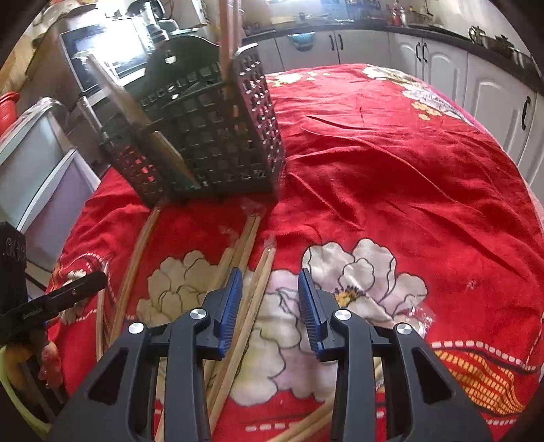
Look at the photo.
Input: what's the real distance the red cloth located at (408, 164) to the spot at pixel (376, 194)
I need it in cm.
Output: approx. 4.2 cm
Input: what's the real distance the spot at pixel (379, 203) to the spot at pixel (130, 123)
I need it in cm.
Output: approx. 21.8 cm
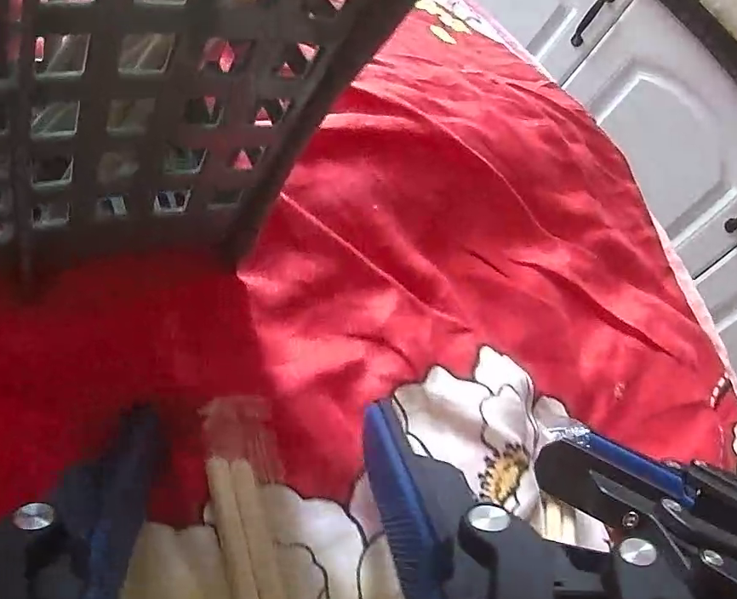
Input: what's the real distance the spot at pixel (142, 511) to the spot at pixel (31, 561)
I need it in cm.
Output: approx. 2.9 cm
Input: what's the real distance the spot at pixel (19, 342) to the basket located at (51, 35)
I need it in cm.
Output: approx. 7.1 cm
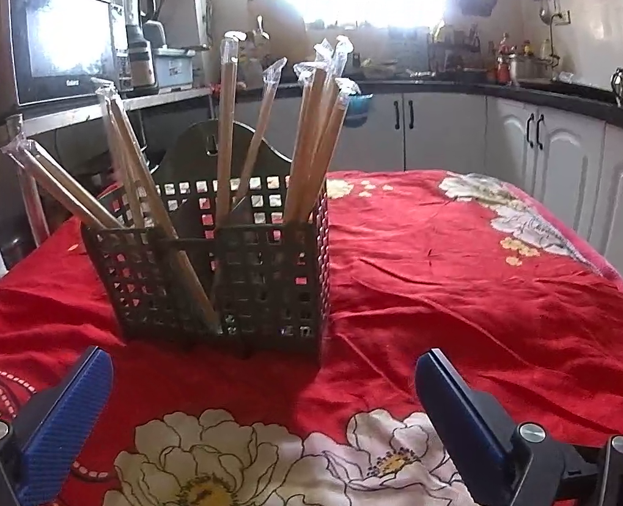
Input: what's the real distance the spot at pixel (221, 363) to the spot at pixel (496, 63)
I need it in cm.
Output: approx. 212.0 cm
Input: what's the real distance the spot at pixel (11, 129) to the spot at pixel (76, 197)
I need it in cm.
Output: approx. 40.4 cm
